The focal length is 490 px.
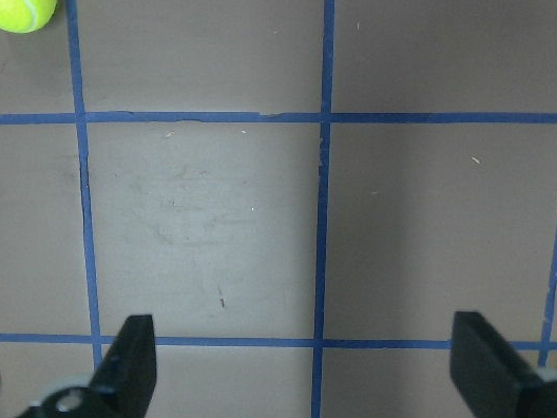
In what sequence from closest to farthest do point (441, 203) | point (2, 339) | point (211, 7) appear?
point (211, 7) → point (441, 203) → point (2, 339)

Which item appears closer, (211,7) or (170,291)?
(211,7)

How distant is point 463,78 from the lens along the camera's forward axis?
18.77 inches

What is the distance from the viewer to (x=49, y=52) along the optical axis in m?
0.472

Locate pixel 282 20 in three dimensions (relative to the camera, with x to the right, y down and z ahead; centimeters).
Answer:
(0.3, -17.8, 46.4)

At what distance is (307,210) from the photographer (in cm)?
50.9

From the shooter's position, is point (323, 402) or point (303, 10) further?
point (323, 402)

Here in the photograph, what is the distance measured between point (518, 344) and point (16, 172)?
563mm

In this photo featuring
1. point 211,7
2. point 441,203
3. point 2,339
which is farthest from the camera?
point 2,339

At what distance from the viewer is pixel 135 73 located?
0.476m

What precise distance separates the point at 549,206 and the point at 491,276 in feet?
0.300

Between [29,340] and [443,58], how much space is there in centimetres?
52.8

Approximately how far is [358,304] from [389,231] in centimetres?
8.6

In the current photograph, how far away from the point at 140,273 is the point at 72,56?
23.0 centimetres

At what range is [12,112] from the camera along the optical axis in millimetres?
485

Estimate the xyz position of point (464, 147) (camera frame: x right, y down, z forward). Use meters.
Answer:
(0.185, -0.061, 0.493)

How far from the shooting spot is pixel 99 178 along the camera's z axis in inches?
19.74

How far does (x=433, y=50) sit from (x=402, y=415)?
39.6cm

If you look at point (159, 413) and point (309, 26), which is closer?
point (309, 26)

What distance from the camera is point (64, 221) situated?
512mm

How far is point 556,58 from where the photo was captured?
472 mm

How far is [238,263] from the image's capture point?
0.523 m

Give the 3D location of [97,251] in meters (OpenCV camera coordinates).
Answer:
(-0.192, 0.045, 0.520)
